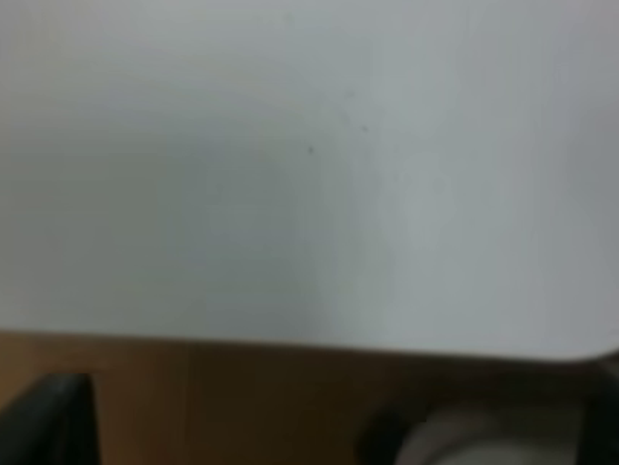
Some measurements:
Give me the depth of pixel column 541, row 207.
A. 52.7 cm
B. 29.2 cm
B.

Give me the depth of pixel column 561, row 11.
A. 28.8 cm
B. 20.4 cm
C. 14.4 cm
A.

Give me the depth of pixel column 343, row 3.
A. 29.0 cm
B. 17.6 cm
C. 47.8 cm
A.

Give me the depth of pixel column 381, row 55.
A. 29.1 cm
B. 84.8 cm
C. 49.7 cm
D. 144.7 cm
A.

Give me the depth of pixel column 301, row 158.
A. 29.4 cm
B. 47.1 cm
A.

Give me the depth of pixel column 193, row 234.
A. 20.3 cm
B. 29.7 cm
B.

